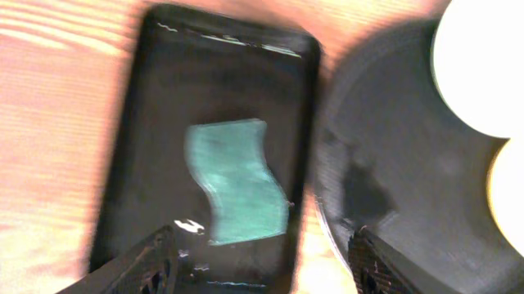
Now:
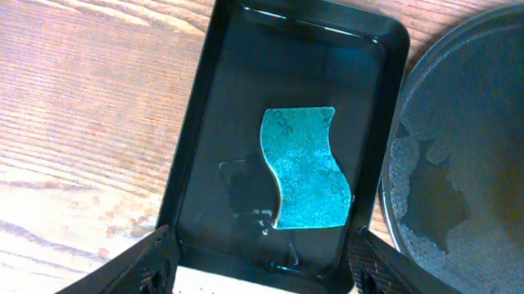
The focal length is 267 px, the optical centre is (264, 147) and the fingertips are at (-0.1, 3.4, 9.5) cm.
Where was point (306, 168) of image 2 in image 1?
[239, 182]
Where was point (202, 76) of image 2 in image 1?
[129, 98]
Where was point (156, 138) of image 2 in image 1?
[83, 165]
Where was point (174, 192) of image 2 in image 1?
[105, 219]
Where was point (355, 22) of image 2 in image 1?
[279, 41]
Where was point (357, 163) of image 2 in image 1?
[290, 172]
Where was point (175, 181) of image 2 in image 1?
[107, 207]
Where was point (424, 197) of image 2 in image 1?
[357, 197]
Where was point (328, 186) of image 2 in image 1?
[263, 197]
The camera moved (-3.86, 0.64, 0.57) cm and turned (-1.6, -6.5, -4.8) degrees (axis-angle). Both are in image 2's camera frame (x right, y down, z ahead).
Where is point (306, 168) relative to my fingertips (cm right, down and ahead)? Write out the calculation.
Match in image 1: (239, 182)
Lens distortion: small
Corrected for the turn = (239, 182) rotated by (1.6, 6.5, 4.8) degrees = (267, 173)
Shift in x = 267 - 306 = -39 px
Pixels from centre = 267 - 264 = 3 px
Depth = (focal length * move right - pixels from centre * move ahead) / shift = (267 * (-3.86) - 3 * 0.57) / (-39) = (-1030.62 - 1.71) / (-39) = -1032.33 / (-39) = 26.5 cm
Right of the camera = (x - centre x) * depth / focal length = (306 - 264) * 26.5 / 267 = 4.2 cm
Down from the camera = (y - centre y) * depth / focal length = (168 - 147) * 26.5 / 267 = 2.1 cm
Offset = (right, down, depth) - fingertips = (4.2, 2.1, 26.5) - (-0.1, 3.4, 9.5) = (4.3, -1.3, 17.0) cm
If I closed now, would that point be between the fingertips? no
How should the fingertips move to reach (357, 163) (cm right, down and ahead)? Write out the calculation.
Match in image 1: (290, 172)
Lens distortion: small
Corrected for the turn = (290, 172) rotated by (1.6, 6.5, 4.8) degrees = (319, 168)
Shift in x = 319 - 357 = -38 px
Pixels from centre = 319 - 264 = 55 px
Depth = (focal length * move right - pixels from centre * move ahead) / shift = (267 * (-3.86) - 55 * 0.57) / (-38) = (-1030.62 - 31.35) / (-38) = -1061.97 / (-38) = 27.9 cm
Right of the camera = (x - centre x) * depth / focal length = (357 - 264) * 27.9 / 267 = 9.7 cm
Down from the camera = (y - centre y) * depth / focal length = (163 - 147) * 27.9 / 267 = 1.7 cm
Offset = (right, down, depth) - fingertips = (9.7, 1.7, 27.9) - (-0.1, 3.4, 9.5) = (9.8, -1.7, 18.4) cm
If I closed now, would that point be between the fingertips? no
